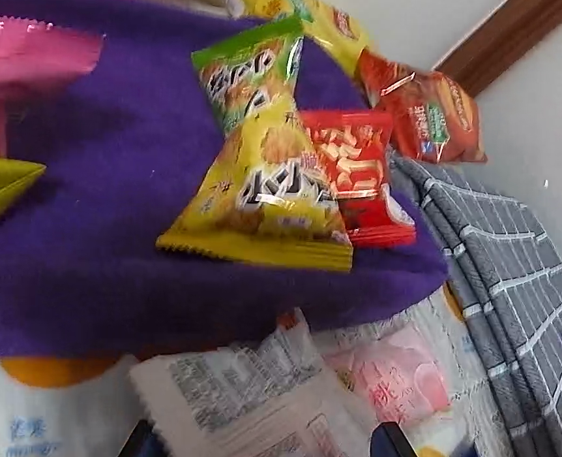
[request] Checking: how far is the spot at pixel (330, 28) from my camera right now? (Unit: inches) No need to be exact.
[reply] 14 inches
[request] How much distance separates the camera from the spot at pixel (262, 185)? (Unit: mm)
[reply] 145 millimetres
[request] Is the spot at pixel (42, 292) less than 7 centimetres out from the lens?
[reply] No
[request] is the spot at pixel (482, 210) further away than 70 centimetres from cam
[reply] No
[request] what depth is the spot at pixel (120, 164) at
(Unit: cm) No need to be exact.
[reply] 17 centimetres
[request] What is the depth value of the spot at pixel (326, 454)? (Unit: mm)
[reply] 106 millimetres
